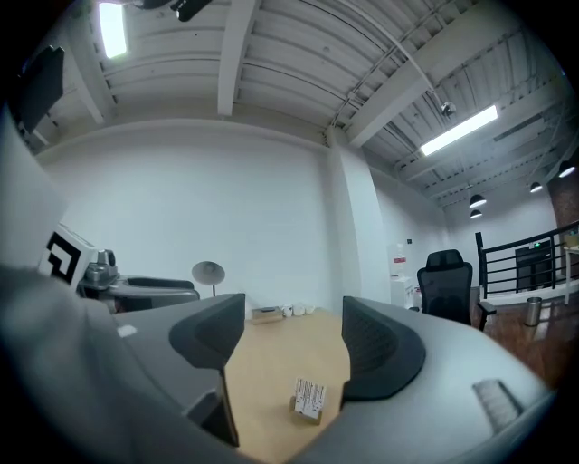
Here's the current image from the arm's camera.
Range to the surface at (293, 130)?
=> 141 cm.
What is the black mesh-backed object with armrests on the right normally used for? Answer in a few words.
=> Sitting on
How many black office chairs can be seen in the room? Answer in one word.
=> One
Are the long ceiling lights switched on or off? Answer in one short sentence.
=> The long ceiling lights are switched on.
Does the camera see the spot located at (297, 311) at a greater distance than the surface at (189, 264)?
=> Yes.
